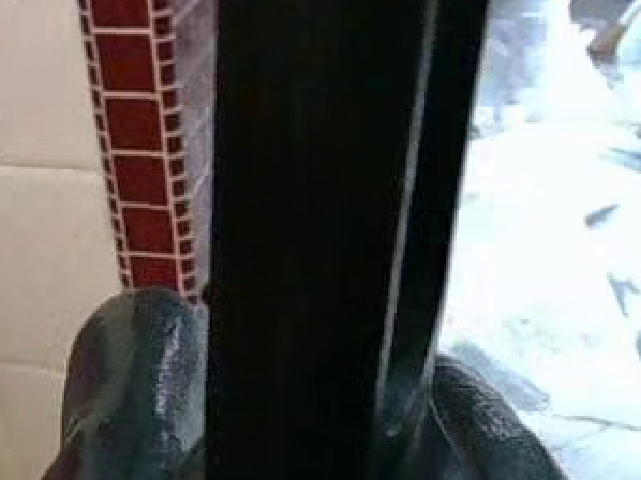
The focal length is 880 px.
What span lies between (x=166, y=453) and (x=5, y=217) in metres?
0.781

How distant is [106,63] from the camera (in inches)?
27.03

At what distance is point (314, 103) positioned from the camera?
0.059 m

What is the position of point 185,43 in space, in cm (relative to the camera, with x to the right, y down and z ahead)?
(-10.8, -15.4, 70.4)

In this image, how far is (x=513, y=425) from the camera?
0.078 m

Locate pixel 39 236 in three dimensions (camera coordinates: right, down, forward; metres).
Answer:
(-0.262, -0.004, 0.797)

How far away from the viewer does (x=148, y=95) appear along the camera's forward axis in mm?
692

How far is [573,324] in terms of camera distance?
135.2cm

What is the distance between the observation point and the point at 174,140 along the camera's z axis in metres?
0.711

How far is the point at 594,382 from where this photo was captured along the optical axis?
1243mm

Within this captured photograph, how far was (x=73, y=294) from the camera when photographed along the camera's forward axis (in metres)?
0.824

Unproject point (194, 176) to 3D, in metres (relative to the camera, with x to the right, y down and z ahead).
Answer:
(-0.110, -0.054, 0.751)

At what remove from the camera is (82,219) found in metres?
0.774
